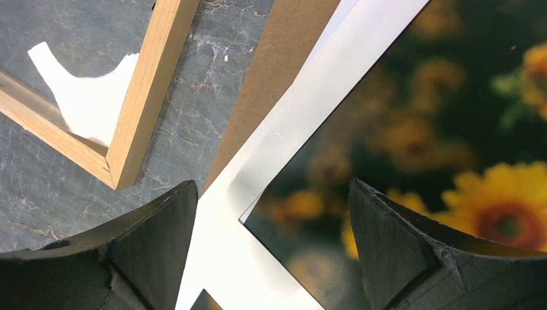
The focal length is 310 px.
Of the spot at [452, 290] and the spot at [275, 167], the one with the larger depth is the spot at [275, 167].
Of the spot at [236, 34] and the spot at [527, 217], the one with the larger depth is the spot at [236, 34].
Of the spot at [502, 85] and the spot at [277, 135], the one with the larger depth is the spot at [277, 135].
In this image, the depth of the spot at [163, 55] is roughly 17.3 cm.
